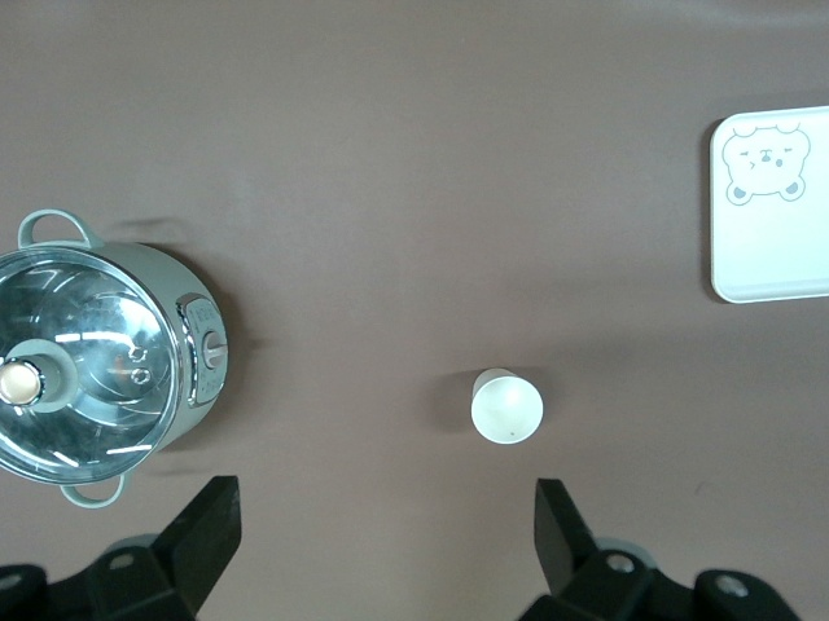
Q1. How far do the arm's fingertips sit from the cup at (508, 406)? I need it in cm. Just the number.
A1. 39.9

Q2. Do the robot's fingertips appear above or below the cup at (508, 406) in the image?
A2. below

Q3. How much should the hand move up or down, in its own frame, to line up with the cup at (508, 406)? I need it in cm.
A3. down by 7.0

